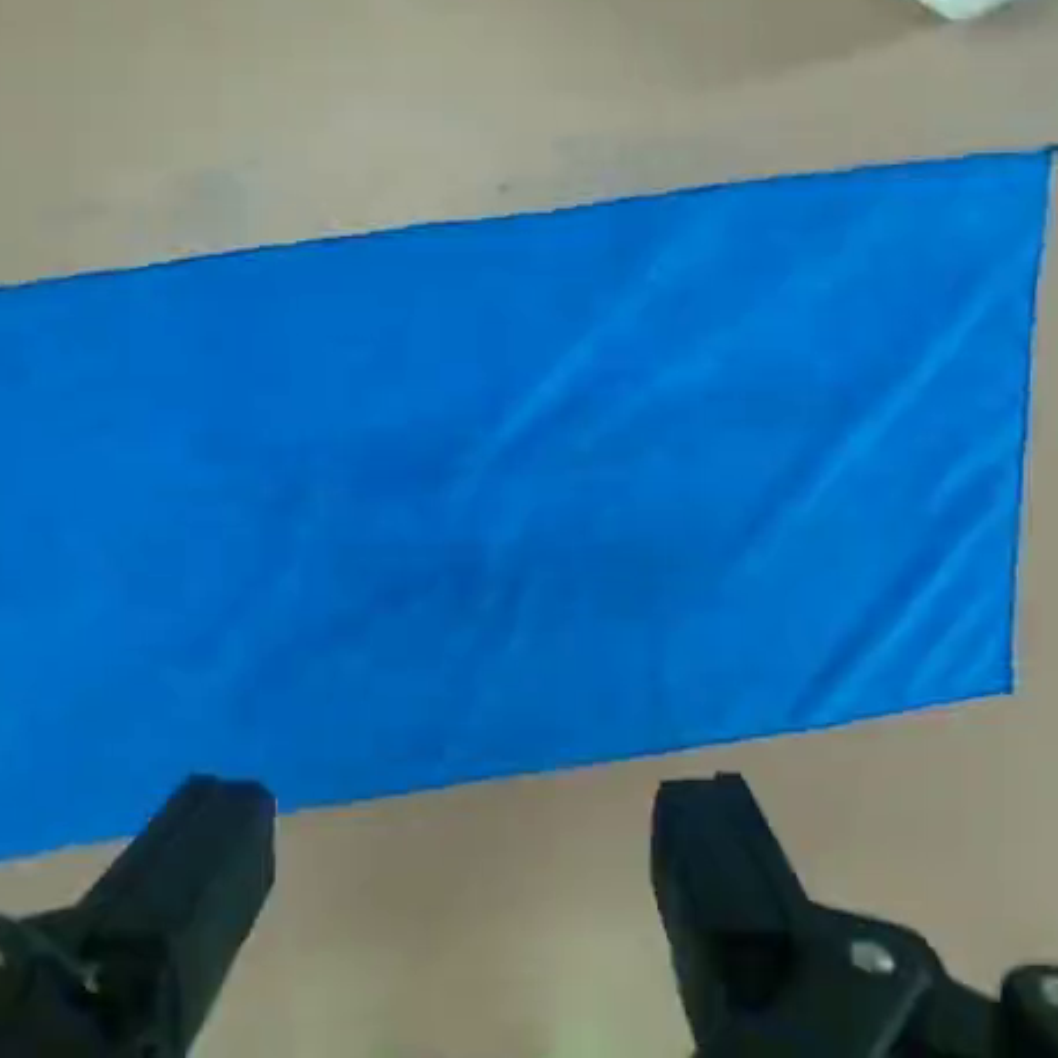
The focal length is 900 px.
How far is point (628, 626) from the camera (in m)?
0.560
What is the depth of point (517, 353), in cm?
51.3
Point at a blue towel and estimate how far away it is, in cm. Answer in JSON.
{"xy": [434, 503], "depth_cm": 53.1}
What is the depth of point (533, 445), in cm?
52.7
